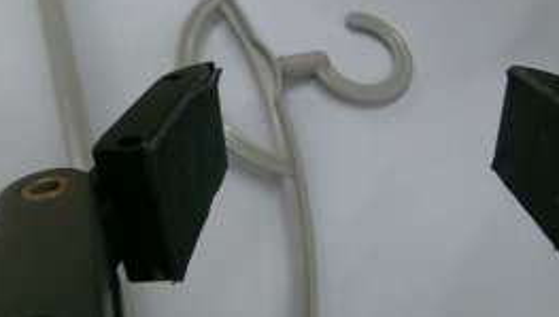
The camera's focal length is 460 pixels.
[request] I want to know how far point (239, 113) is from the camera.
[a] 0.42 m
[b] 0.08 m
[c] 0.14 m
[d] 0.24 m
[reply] d
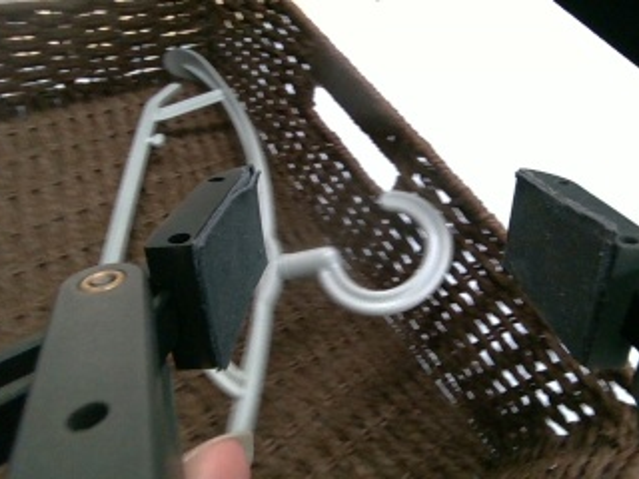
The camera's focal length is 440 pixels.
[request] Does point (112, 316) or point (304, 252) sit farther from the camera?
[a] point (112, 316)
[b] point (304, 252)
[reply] b
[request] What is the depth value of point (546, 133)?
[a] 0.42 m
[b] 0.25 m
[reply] a
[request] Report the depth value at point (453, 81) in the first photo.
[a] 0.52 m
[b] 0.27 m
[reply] b
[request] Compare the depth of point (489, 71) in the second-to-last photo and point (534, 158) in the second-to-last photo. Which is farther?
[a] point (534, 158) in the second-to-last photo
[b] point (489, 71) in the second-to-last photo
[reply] b
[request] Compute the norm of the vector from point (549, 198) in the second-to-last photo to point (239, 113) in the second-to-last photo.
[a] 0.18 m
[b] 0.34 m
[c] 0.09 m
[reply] a
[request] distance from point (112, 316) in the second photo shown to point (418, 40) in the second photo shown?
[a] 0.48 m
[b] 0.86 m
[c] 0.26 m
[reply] a
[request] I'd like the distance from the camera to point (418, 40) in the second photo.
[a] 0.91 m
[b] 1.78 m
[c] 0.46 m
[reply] c
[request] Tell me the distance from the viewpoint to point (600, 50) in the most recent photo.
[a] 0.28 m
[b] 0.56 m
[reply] b
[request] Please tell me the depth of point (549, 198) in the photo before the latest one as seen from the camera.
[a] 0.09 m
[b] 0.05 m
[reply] a
